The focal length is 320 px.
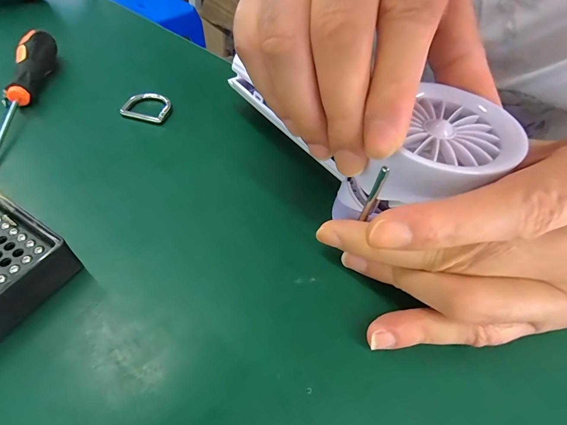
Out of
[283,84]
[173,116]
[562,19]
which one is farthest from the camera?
[173,116]

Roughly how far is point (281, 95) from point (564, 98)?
0.608 ft

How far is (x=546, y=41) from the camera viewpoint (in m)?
0.192

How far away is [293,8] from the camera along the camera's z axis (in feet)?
0.372

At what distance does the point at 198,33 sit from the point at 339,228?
1.115 meters

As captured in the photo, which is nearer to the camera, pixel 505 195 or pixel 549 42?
pixel 505 195

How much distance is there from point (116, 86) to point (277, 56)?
0.641 ft

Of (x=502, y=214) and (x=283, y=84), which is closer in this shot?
(x=502, y=214)

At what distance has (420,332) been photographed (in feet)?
0.471

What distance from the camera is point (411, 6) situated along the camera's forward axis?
0.366 feet

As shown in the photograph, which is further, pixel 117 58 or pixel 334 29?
pixel 117 58

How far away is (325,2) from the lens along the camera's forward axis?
0.357 feet

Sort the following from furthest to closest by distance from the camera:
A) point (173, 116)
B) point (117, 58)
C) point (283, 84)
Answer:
1. point (117, 58)
2. point (173, 116)
3. point (283, 84)

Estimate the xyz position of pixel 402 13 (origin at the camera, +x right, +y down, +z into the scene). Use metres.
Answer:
(0.039, -0.067, 0.113)

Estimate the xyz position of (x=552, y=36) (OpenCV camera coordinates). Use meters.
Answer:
(0.144, -0.096, 0.189)

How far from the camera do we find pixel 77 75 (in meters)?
0.258

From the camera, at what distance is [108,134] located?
0.717 ft

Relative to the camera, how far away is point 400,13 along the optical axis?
0.113 meters

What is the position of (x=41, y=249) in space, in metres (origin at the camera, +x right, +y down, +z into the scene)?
(-0.111, 0.017, 0.137)

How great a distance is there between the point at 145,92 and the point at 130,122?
0.029 meters

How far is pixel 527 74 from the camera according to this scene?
0.208 metres

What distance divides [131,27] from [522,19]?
33.2 cm

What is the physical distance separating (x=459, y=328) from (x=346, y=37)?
0.124 metres
